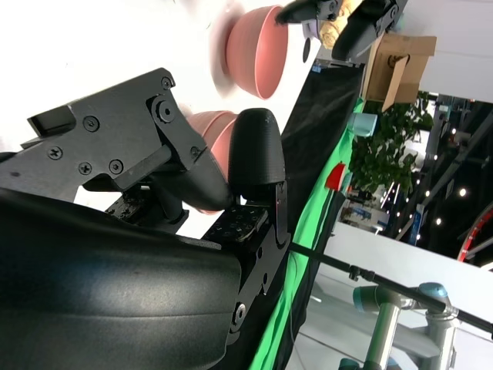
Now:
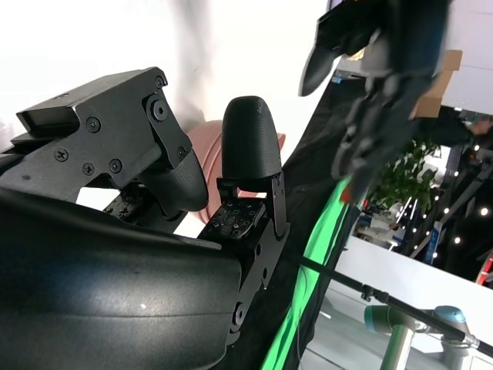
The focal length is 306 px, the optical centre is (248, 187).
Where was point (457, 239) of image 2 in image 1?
[439, 220]
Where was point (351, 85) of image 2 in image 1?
[331, 73]
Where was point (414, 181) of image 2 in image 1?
[396, 166]
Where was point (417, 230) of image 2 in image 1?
[401, 213]
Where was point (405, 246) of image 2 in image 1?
[390, 229]
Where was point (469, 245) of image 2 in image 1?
[450, 225]
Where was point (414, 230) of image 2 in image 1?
[398, 213]
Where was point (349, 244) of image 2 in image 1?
[336, 230]
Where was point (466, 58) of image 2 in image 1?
[439, 44]
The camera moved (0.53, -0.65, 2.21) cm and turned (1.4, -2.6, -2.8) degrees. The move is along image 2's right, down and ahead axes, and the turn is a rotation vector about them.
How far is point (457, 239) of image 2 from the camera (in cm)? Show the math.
Match in image 1: (439, 220)
Lens distortion: small
Corrected for the turn = (439, 220) rotated by (-1.4, 2.6, 2.8) degrees = (457, 239)
Shift in x = 457 - 457 = 0 px, too small to triangulate
Estimated depth ~ 445.5 cm
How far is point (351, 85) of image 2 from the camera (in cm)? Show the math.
Match in image 1: (331, 73)
Lens distortion: small
Corrected for the turn = (331, 73) rotated by (-1.4, 2.6, 2.8) degrees = (351, 84)
Shift in y = 84 - 85 = -1 px, too small to triangulate
Estimated depth ~ 102.9 cm
